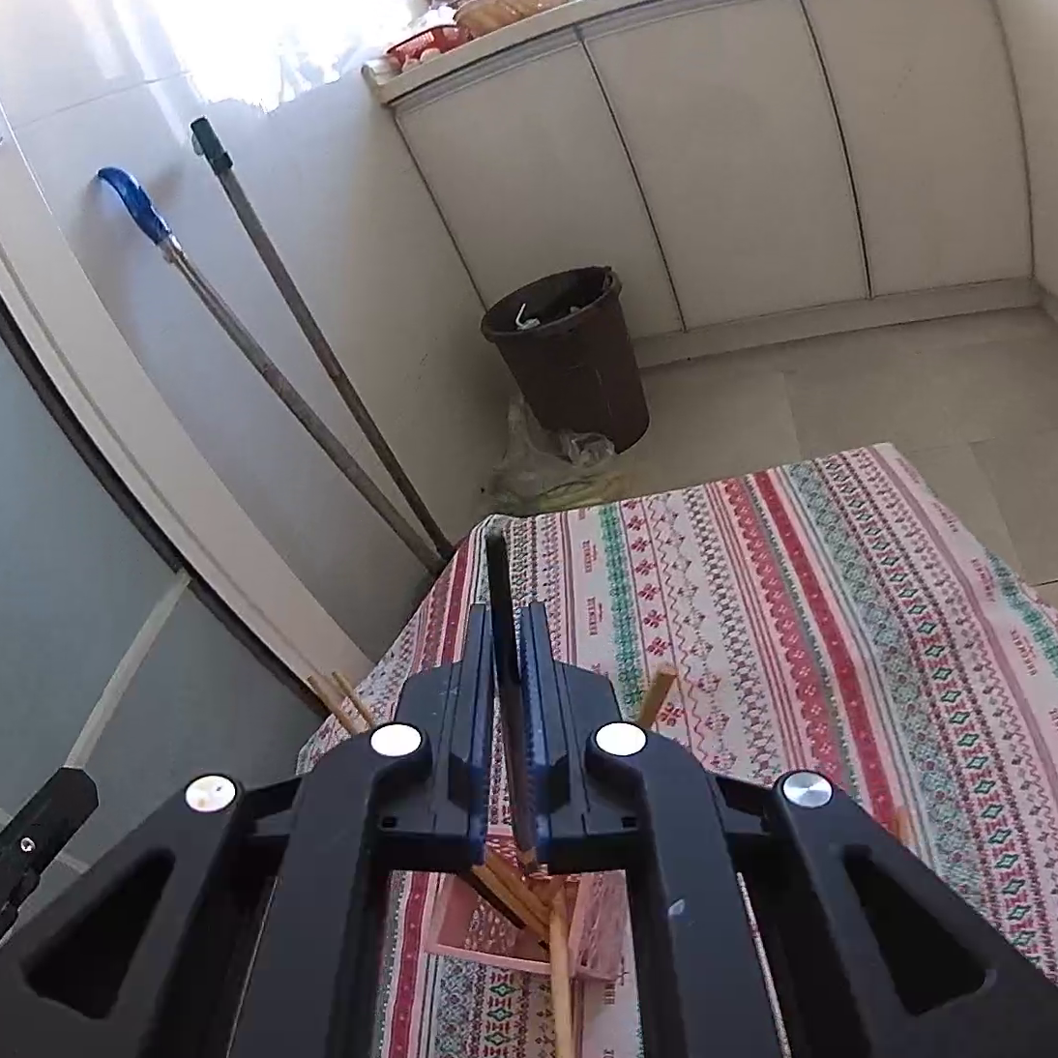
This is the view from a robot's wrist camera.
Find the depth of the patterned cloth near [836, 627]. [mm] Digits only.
369
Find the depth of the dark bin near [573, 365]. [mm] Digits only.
975
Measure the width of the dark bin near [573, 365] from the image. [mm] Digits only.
216
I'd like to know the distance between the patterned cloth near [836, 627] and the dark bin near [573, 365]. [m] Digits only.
0.685
